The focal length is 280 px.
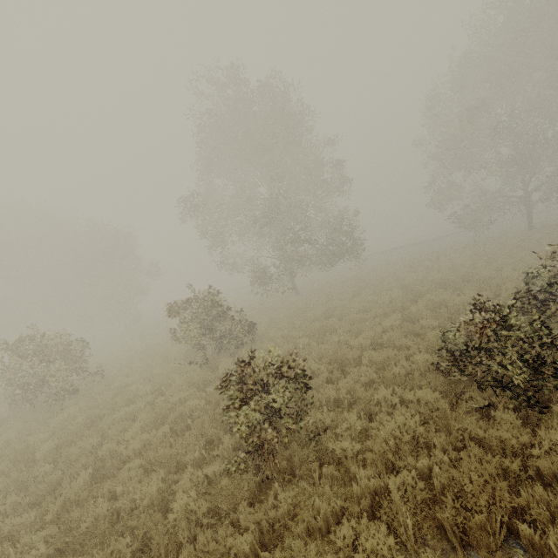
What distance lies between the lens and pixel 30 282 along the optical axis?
2792 cm

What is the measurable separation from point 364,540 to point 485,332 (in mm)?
3718

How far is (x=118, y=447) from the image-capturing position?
24.5 feet

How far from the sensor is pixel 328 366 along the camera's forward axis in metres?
8.60

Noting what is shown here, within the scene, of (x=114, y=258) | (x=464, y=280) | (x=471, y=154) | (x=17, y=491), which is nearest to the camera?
(x=17, y=491)

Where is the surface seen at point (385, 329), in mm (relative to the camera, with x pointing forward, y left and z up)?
(10672, -4085, -1918)

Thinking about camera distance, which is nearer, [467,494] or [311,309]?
[467,494]

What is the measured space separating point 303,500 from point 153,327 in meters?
23.9

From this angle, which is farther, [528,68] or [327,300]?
[528,68]

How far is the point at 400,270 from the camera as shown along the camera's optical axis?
22.9 m

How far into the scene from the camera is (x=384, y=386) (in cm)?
672

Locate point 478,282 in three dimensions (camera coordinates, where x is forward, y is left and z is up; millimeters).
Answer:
(14258, -10181, -156)

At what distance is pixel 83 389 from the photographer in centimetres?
1255

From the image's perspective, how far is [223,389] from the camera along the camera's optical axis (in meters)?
5.49

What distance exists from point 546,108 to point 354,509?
3127cm

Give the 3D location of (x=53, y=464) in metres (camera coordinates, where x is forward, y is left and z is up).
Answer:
(7.57, 6.12, -5.03)

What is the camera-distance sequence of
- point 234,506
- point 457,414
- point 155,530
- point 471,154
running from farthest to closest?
point 471,154 > point 457,414 > point 234,506 > point 155,530

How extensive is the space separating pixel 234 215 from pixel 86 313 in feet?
61.1

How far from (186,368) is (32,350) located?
21.8 ft

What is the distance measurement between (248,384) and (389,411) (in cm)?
310

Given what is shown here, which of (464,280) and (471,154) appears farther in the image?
(471,154)

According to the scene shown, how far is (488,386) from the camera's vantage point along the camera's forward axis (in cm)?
578

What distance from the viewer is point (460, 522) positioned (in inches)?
135
